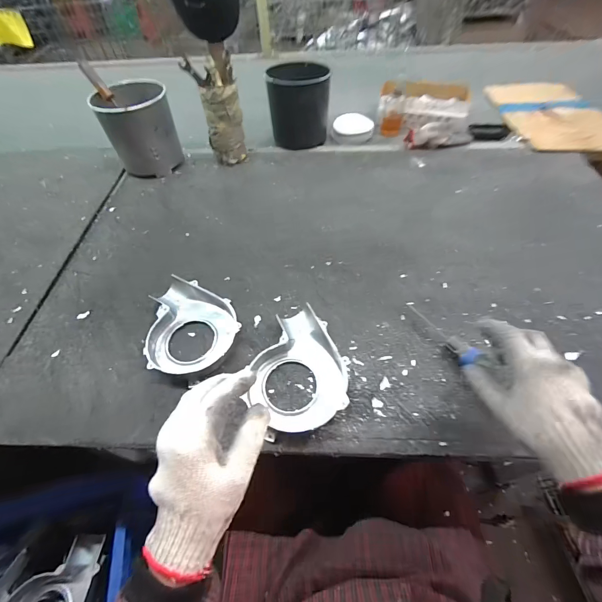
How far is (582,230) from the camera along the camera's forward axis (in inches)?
26.62

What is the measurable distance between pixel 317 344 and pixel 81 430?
364 millimetres

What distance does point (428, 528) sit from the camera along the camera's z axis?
19.77 inches

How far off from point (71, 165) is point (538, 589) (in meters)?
1.799

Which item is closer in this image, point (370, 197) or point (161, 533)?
point (161, 533)

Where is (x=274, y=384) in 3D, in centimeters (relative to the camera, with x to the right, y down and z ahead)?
(-4.0, 12.8, 49.2)

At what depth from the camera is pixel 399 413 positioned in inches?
18.23

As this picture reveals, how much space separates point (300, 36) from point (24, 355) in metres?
1.895

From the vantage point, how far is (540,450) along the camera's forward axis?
0.304 metres

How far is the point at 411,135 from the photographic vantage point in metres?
0.881

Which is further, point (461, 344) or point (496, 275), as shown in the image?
point (496, 275)

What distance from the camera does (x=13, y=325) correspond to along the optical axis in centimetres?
57.3

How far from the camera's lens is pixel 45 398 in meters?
0.486

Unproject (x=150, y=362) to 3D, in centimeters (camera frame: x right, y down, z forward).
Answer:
(-23.0, 9.3, 48.6)

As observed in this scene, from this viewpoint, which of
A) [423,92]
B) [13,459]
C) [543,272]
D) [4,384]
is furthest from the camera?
[423,92]

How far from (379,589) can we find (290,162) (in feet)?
2.899

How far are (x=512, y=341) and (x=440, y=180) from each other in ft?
1.919

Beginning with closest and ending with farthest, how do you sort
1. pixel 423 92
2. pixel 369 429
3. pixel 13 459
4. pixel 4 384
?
pixel 369 429
pixel 4 384
pixel 13 459
pixel 423 92

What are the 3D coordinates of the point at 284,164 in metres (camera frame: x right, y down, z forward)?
(-0.046, -0.370, 0.864)

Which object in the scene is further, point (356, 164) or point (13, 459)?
point (356, 164)

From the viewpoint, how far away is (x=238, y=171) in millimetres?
865

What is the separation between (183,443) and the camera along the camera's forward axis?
274mm

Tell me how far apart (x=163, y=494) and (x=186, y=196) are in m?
0.700
